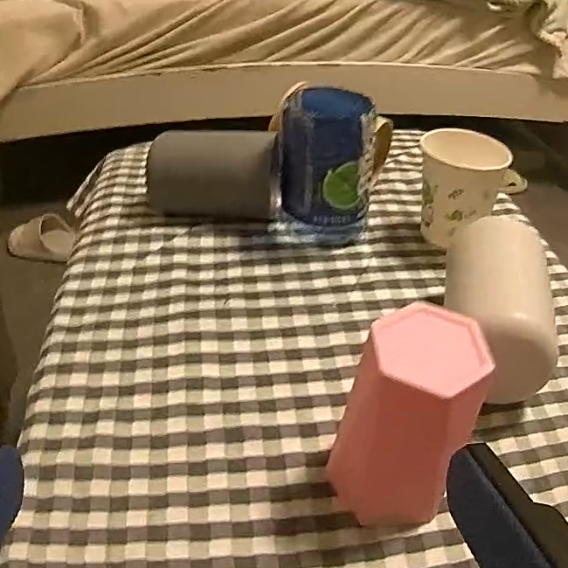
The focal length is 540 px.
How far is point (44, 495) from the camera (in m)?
0.258
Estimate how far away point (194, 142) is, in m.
0.416
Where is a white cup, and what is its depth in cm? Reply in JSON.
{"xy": [503, 310], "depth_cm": 25.9}
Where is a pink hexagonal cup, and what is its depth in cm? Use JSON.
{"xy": [407, 415], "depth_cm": 19.6}
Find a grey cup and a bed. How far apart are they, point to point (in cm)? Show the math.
Grey cup: at (211, 175), depth ≈ 41.0 cm
Bed: at (254, 31), depth ≈ 118.6 cm
Difference across the image ≈ 54.9 cm
Depth difference = 118.6 - 41.0 = 77.6 cm
Distance = √(difference across the image² + depth difference²) = √(54.9² + 77.6²) = 95.1 cm
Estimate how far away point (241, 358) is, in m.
0.329
